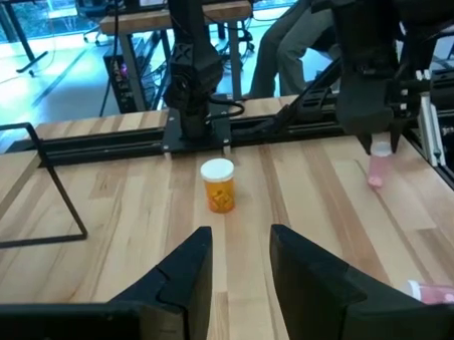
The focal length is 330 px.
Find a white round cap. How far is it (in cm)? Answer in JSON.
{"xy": [217, 170], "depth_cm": 44.0}
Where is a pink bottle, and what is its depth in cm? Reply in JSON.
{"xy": [382, 149], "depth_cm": 41.7}
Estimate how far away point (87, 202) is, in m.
0.519
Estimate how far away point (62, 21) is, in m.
3.733
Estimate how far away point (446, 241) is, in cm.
38.3
